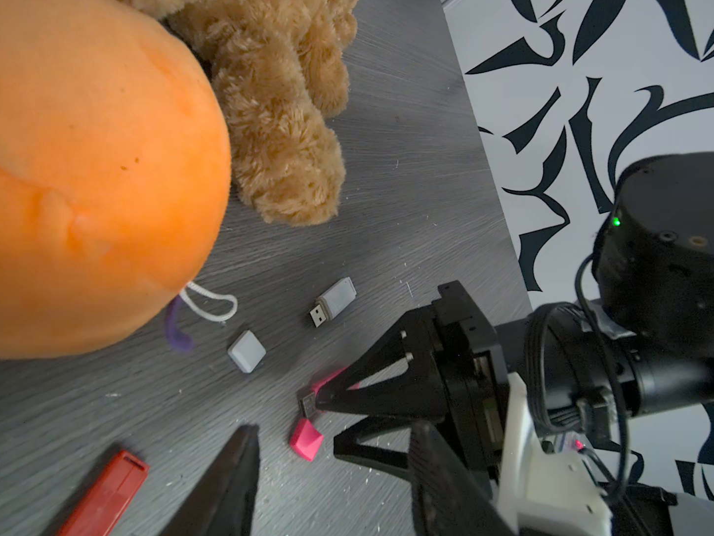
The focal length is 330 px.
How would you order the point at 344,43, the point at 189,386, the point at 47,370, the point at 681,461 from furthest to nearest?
the point at 681,461 → the point at 344,43 → the point at 189,386 → the point at 47,370

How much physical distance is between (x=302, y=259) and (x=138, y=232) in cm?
16.1

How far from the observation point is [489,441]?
0.170 m

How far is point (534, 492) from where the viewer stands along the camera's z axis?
0.419ft

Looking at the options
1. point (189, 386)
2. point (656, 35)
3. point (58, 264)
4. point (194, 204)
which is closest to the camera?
point (58, 264)

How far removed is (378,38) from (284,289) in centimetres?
35.4

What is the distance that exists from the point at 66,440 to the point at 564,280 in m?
0.761

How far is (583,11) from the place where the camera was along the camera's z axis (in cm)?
58.2

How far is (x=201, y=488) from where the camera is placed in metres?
0.068

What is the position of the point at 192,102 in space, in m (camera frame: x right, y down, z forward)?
(-0.055, -0.052, 0.106)

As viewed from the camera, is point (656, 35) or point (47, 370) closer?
point (47, 370)

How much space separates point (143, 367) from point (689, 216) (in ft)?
0.773

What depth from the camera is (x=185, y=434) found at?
0.165 meters

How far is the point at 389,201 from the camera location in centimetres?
36.2

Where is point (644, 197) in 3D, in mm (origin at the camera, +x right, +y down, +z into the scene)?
(111, -26, 139)

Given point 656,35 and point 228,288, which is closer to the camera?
point 228,288

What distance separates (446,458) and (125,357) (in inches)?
5.89

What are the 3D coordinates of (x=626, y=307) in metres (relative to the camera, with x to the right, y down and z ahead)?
(0.118, 0.016, 0.158)

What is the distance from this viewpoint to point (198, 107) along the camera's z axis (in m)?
0.108

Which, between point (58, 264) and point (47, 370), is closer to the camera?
point (58, 264)

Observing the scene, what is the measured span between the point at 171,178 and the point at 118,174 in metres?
0.015

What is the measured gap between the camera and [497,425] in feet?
0.546

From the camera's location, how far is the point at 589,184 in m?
0.628
